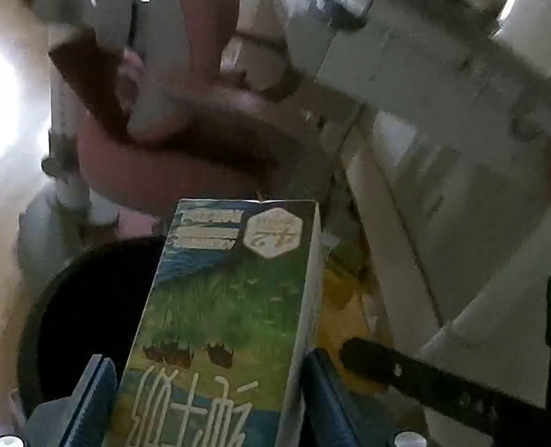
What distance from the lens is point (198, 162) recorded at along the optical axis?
59.6 cm

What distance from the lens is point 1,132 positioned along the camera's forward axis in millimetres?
1158

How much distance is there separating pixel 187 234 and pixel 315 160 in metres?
0.366

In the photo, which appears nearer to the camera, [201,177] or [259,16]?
[201,177]

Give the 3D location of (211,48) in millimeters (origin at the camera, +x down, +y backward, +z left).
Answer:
(-201, -468, 67)

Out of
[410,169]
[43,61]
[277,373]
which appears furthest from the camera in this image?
[43,61]

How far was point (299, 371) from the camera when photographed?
0.113m

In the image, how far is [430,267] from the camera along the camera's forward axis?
94.9 cm

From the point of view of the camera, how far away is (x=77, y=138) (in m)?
0.633

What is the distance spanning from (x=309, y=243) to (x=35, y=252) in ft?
2.544

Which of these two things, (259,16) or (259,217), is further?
(259,16)

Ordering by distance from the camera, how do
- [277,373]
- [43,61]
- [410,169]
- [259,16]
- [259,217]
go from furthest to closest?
[43,61], [410,169], [259,16], [259,217], [277,373]

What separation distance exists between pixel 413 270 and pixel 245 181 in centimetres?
55.5

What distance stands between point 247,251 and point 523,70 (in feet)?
1.061

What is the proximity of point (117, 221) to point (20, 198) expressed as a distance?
1.194 ft

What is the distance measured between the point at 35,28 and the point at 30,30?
3.4 centimetres

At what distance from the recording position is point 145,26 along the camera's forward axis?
0.496 metres

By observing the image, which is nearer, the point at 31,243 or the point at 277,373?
the point at 277,373

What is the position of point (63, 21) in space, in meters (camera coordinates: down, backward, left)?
(-0.311, -0.548, 0.303)

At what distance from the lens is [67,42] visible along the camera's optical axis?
0.505 meters

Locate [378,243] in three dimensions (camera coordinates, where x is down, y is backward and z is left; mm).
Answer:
(53, -1169, -280)

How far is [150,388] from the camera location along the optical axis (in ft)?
0.356

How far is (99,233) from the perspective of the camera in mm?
824
